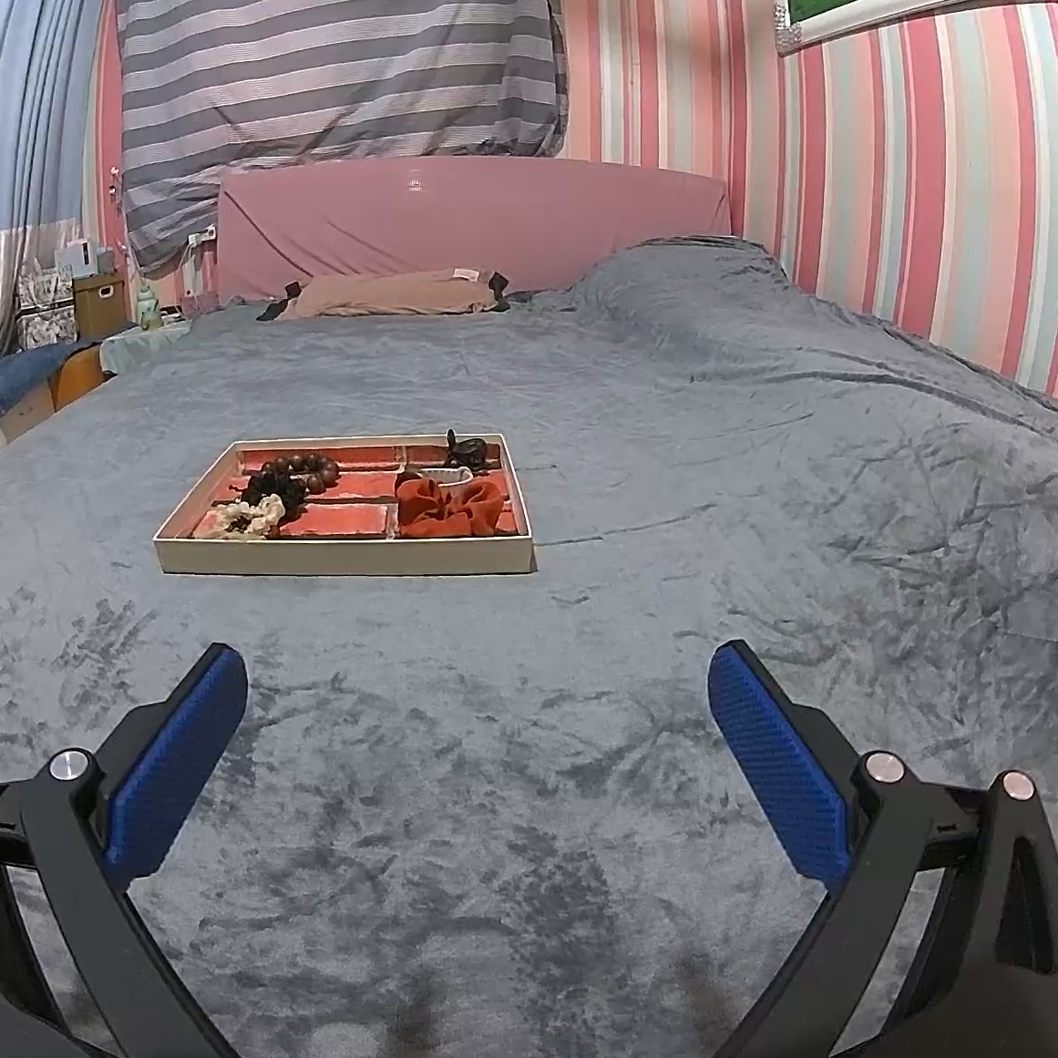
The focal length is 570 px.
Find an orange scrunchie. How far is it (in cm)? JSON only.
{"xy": [428, 508], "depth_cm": 49.0}
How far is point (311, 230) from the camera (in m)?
1.873
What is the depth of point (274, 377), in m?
1.020
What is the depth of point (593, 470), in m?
0.654
